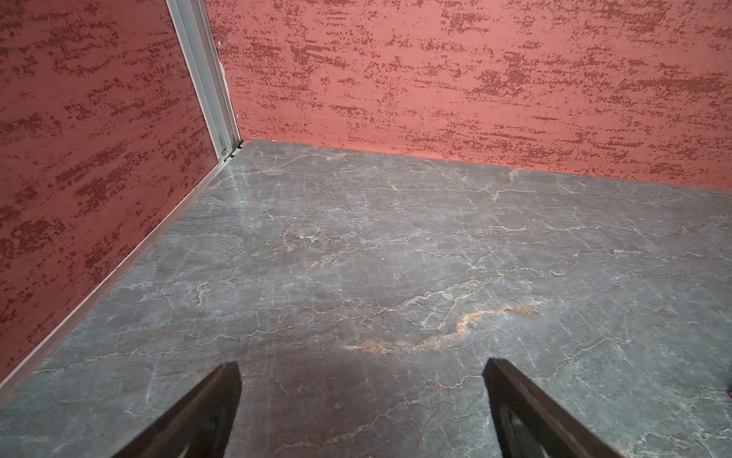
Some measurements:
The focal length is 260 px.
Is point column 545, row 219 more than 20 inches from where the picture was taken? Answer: no
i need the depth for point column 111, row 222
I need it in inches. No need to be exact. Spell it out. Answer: eleven inches
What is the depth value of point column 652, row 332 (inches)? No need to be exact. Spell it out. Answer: nine inches
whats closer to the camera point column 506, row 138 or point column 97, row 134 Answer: point column 97, row 134
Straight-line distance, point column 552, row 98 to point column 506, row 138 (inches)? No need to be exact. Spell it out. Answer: three inches
